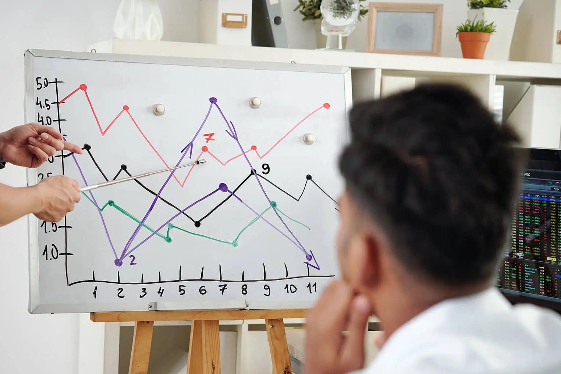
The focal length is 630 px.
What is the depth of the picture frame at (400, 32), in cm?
215.8
